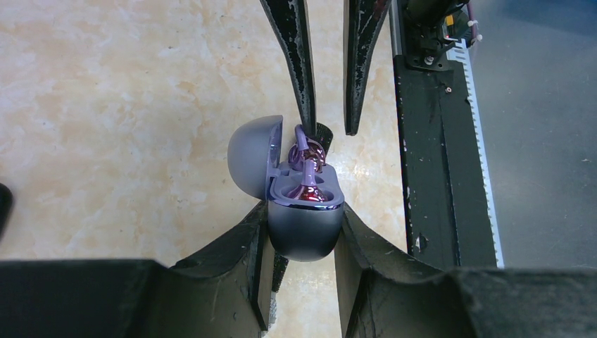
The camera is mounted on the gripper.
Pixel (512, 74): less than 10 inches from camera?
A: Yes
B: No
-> B
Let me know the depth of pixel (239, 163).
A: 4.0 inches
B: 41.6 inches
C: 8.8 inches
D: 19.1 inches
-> A
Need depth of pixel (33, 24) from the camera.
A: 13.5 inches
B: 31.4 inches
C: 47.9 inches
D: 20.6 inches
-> A
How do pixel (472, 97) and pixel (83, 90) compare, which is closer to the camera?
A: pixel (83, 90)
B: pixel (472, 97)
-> A
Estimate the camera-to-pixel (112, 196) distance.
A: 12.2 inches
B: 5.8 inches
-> A
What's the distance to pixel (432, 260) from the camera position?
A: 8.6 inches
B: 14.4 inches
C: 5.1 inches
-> B
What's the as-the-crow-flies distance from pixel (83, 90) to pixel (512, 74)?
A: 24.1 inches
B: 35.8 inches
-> A
